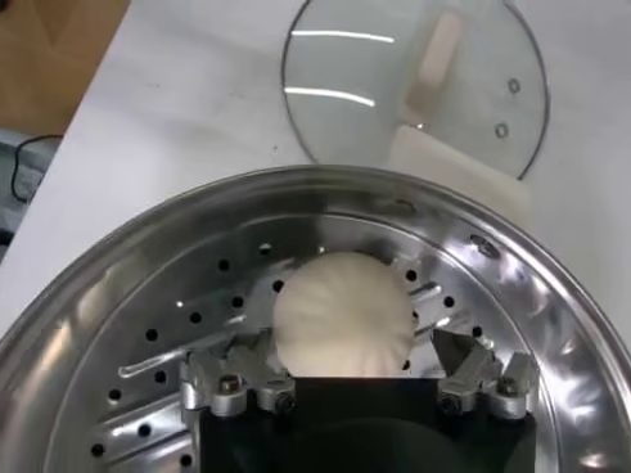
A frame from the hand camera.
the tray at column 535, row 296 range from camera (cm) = 23
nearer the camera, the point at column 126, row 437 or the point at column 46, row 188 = point at column 126, row 437
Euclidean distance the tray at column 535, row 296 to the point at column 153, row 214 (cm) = 20
